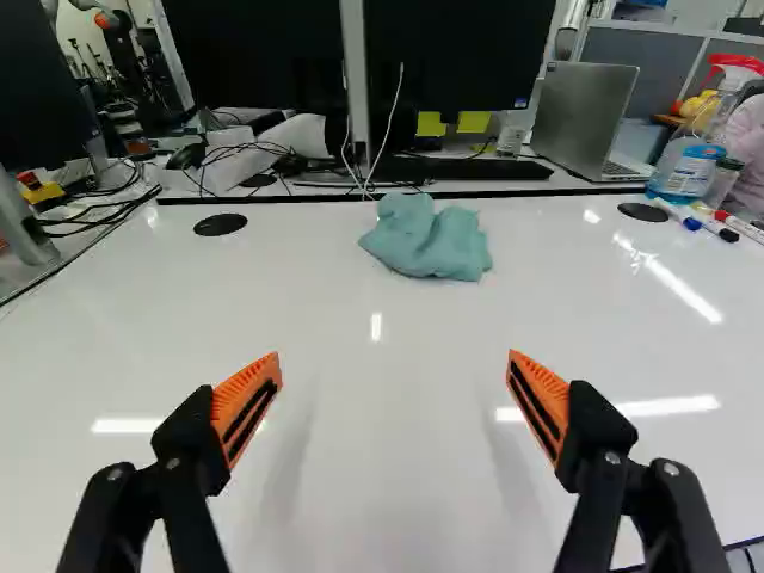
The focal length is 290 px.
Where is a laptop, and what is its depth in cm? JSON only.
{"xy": [586, 118], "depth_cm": 66.5}
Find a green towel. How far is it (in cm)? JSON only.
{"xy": [432, 239], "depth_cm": 43.0}
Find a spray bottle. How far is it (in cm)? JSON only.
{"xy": [694, 162], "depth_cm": 55.6}
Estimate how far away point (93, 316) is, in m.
0.318
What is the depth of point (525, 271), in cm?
41.1
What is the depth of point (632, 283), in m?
0.390
